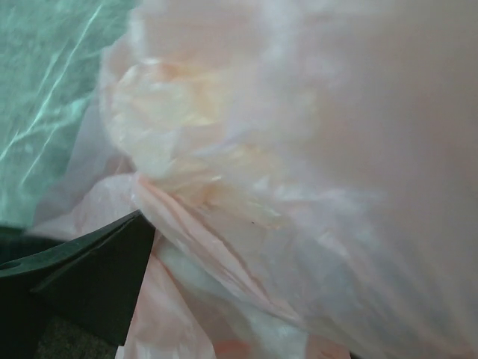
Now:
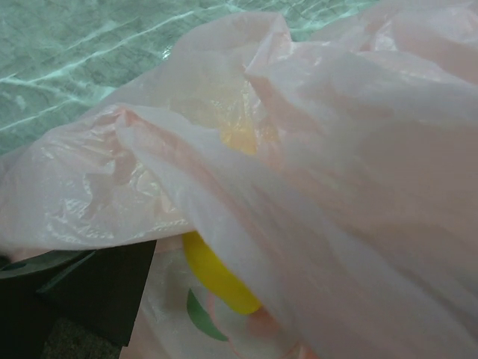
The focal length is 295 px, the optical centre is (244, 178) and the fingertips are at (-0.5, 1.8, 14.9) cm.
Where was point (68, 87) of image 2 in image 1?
[50, 119]
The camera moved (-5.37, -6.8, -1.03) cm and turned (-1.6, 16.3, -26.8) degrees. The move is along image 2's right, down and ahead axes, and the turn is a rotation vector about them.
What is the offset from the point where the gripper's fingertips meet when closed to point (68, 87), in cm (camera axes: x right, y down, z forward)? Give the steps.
Match in image 1: (50, 119)
Lens distortion: small
Corrected for the turn = (50, 119) rotated by (1.6, -16.3, 26.8) degrees = (-32, -32)
Parallax in y = -32 − 87 = -119 px
Pixels from centre = -32 − 178 = -210 px
Depth = (focal length × move down − pixels from centre × move ahead) / parallax = (295 × (-6.8) − (-210) × (-1.03)) / (-119) = (-2006 − 216.3) / (-119) = -2222.3 / (-119) = 18.7 cm
Right of the camera ≈ -11.4 cm
Down from the camera ≈ -5.8 cm
Offset = (right, down, depth) − fingertips = (-11.4, -5.8, 18.7) − (-0.5, 1.8, 14.9) = (-10.9, -7.6, 3.8) cm
Would closing now pinch that exact spot? no
